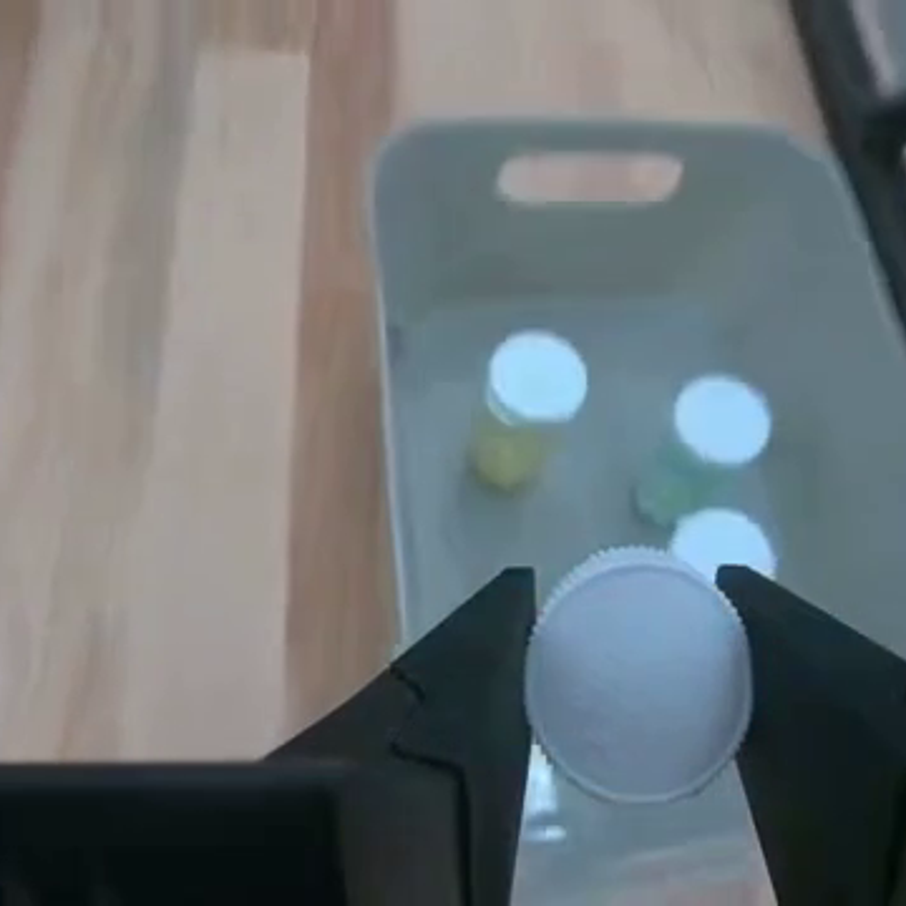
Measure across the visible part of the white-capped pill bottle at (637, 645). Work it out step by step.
True size: about 2.6 cm
Edge pixels: (637, 547), (637, 801)
Apparent size = 801 - 547 = 254 px
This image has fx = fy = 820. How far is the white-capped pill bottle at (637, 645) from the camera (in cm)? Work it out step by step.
Depth = focal length * true size / apparent size = 820 * 2.6 / 254 = 8.4 cm
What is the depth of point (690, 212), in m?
0.28
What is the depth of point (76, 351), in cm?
26.8
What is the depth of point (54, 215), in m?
0.29
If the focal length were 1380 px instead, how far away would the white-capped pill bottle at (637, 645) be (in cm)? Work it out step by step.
Depth = focal length * true size / apparent size = 1380 * 2.6 / 254 = 14.1 cm
